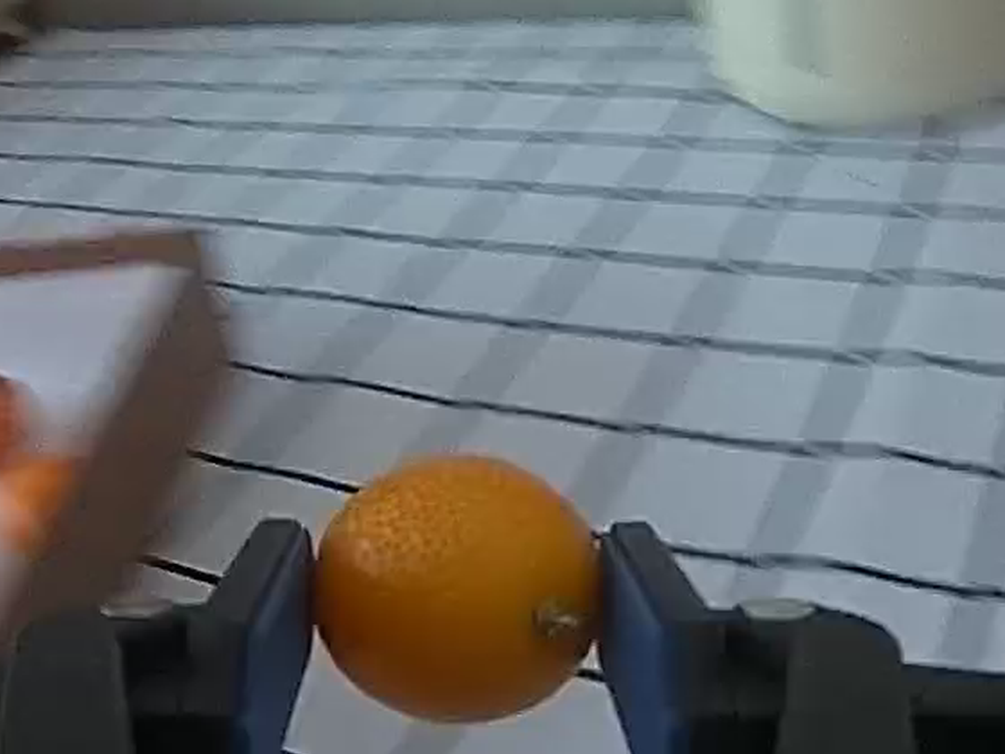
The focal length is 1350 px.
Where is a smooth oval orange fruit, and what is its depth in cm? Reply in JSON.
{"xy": [453, 575], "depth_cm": 13.4}
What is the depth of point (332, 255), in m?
0.45
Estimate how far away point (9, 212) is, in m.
0.54
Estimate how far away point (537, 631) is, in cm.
13.4
